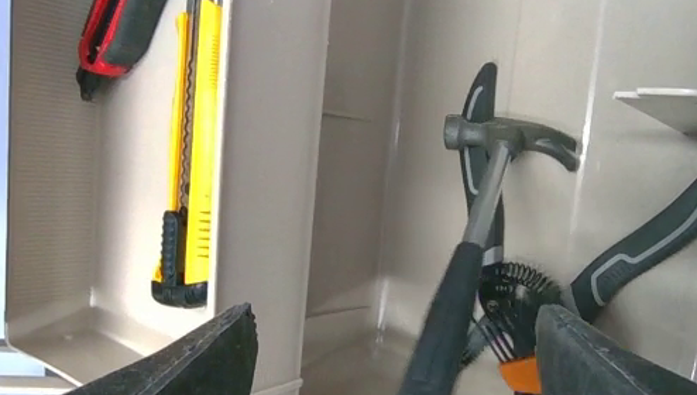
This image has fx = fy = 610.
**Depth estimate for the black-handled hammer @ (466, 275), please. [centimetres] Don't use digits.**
twenty-eight centimetres

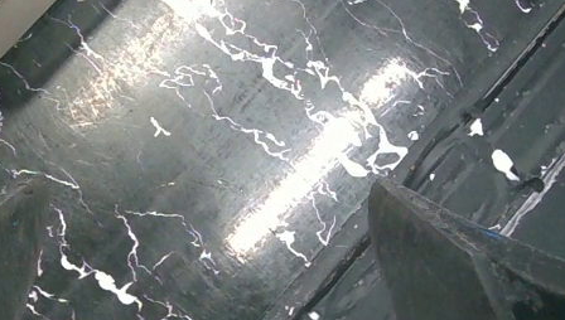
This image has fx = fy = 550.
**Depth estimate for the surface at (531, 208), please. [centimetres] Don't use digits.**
forty centimetres

